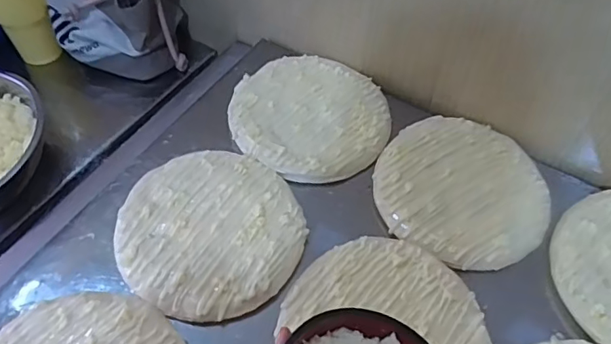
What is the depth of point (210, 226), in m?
0.559
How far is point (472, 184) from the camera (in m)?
0.598
